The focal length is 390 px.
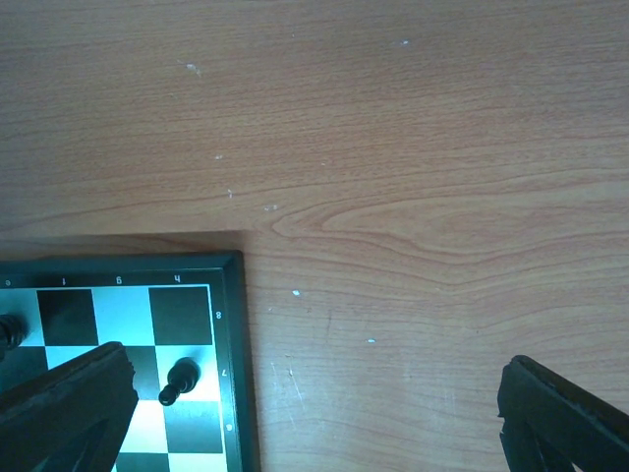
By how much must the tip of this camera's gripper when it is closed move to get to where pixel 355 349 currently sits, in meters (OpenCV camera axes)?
(0.021, 0.029, 0.115)

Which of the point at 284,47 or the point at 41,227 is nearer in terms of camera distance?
the point at 284,47

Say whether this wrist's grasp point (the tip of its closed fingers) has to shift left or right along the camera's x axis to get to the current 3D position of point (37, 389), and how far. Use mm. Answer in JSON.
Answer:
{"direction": "left", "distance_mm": 49}

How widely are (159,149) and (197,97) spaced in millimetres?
34

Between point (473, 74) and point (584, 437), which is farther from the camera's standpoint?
point (473, 74)

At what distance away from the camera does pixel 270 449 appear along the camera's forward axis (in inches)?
8.81

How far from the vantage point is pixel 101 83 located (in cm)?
20.1

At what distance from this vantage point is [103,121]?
0.668 feet

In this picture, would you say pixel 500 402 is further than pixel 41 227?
No

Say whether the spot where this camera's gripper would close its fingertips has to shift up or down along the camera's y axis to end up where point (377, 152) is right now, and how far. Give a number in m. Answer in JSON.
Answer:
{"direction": "up", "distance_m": 0.075}

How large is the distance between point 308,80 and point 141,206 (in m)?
0.11

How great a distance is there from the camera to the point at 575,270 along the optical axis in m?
0.20

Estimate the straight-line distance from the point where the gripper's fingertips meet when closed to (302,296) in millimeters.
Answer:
114

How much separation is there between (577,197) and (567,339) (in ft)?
0.24

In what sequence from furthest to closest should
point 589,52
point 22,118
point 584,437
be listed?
point 22,118 → point 589,52 → point 584,437

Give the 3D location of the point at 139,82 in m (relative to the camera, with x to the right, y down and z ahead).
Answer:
(-0.092, -0.080, 0.199)

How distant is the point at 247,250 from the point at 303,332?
2.15 inches

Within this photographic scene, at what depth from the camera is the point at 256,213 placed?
0.669 ft

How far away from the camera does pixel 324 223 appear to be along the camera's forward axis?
0.20m

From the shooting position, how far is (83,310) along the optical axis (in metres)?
0.20

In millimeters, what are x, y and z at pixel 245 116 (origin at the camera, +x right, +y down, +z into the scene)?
(-36, -61, 197)

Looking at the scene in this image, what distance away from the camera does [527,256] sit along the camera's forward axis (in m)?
0.20

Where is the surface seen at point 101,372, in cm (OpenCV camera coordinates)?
(-4.5, 2.9, 8.0)

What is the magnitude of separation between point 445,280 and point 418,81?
0.333 feet

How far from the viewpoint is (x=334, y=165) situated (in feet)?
0.65

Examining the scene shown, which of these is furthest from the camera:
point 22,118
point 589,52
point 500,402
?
point 22,118

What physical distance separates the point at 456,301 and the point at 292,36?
159mm
